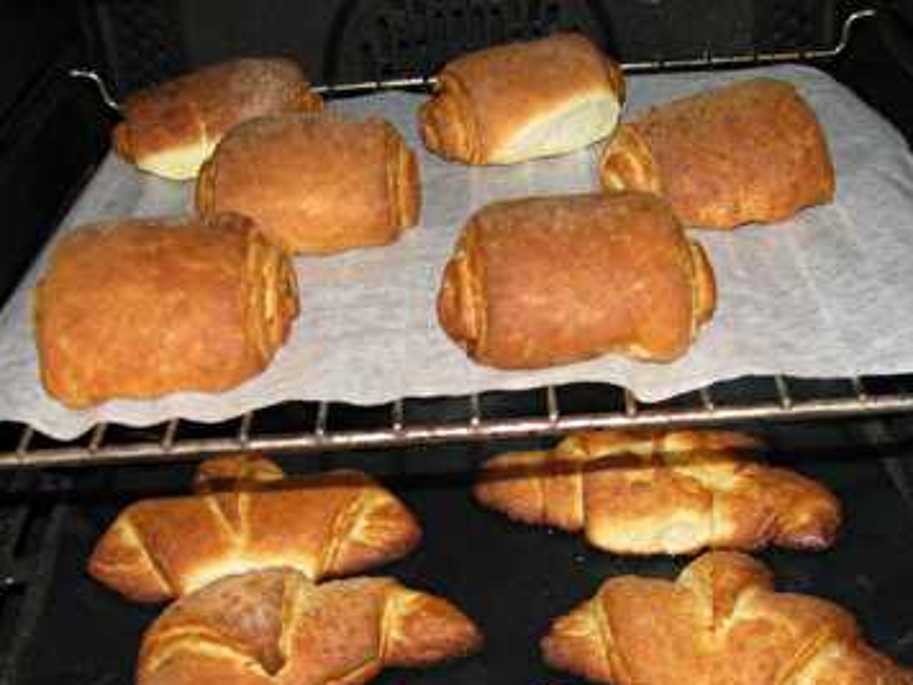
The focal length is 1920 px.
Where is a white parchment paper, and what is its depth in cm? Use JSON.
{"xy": [393, 329], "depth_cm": 67.8}
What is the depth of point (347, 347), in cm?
67.1
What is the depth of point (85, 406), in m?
0.654
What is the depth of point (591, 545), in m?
0.752
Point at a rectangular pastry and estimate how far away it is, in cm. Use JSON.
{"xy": [575, 283], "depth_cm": 64.9}
